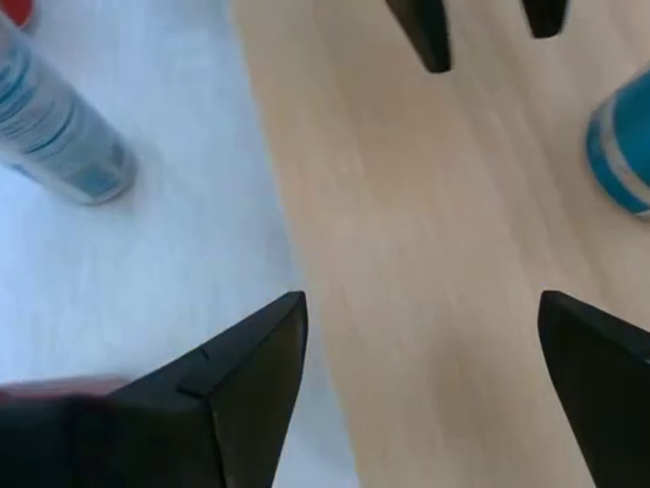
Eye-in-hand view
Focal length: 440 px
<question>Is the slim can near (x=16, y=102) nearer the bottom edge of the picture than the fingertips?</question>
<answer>no</answer>
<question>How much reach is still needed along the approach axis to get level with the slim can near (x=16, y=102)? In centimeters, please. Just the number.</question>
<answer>9.6</answer>
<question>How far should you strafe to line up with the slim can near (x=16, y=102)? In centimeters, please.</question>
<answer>left: 16.5</answer>
